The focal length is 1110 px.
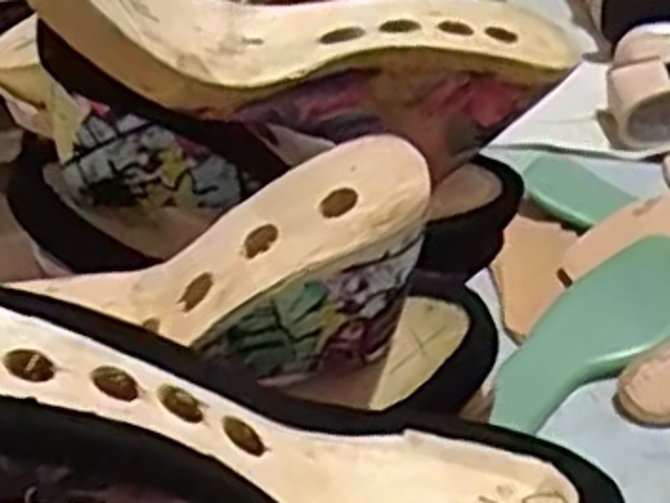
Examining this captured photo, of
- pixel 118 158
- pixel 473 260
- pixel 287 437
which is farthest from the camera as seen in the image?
pixel 473 260

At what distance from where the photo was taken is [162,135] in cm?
50.3

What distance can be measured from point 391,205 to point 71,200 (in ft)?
0.607

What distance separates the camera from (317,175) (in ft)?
1.462

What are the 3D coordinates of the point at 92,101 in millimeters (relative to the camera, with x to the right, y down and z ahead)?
(-106, -65, 482)

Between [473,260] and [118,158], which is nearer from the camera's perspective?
[118,158]

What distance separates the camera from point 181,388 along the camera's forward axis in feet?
1.211

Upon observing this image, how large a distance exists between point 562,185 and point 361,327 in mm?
442

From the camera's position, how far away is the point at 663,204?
0.816m

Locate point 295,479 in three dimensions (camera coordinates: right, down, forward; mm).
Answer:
(-14, 81, 387)

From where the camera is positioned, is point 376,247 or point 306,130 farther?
point 306,130

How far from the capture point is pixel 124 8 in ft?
1.525

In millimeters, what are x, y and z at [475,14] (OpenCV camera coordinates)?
(65, -109, 527)

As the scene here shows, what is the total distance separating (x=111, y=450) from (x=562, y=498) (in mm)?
163

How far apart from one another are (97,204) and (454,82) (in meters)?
0.180

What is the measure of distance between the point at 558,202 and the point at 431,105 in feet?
1.202

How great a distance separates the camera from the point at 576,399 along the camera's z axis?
0.741 meters

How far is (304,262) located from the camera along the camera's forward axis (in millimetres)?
425

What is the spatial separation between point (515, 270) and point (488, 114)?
341 mm

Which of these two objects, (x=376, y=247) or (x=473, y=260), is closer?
(x=376, y=247)

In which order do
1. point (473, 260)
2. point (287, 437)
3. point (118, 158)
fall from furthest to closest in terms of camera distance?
point (473, 260), point (118, 158), point (287, 437)

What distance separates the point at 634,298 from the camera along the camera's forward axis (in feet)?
2.551

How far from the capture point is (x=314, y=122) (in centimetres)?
52.0
